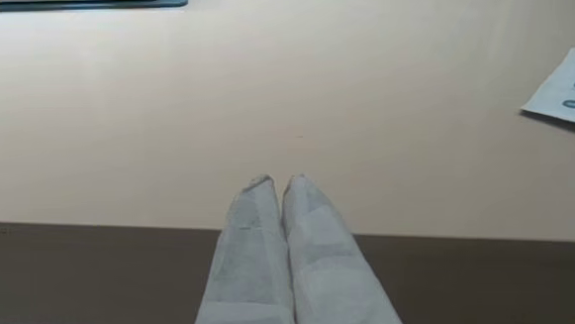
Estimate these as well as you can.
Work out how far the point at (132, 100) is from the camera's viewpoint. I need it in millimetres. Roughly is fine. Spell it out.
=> four hundred fifty-seven millimetres
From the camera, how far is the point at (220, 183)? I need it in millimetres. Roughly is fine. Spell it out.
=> three hundred eighty-three millimetres
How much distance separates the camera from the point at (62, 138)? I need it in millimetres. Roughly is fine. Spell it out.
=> four hundred thirteen millimetres
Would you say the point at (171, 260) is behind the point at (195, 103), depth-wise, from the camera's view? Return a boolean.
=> false
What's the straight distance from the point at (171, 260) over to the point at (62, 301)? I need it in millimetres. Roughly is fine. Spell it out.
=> eighty millimetres
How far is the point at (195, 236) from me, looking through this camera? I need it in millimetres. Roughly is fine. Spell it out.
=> three hundred fifty-three millimetres
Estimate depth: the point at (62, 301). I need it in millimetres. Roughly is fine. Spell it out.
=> three hundred eighty millimetres
